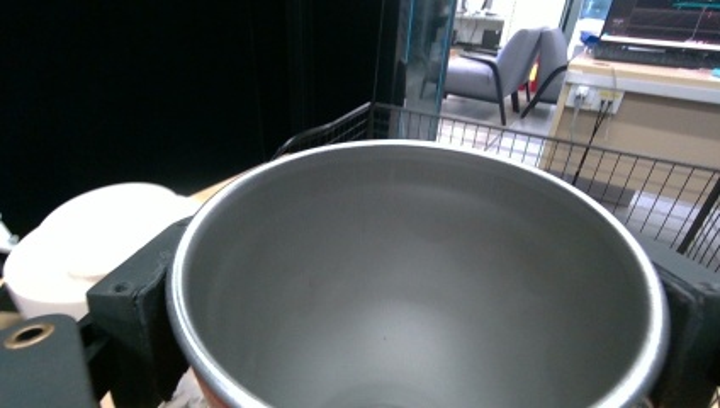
Question: Could you check if the surface at 70,238 is closer to the camera than 30 centimeters? (yes/no)
Answer: Yes.

Question: Could you check if the white dome at 94,230 is closer to the camera than 7 centimeters? (yes/no)
Answer: No.

Question: Could you check if the surface at 118,243 is closer to the camera than 10 centimeters? (yes/no)
Answer: No.

Question: Could you check if the surface at 38,308 is closer to the camera than 20 centimeters? (yes/no)
Answer: Yes.

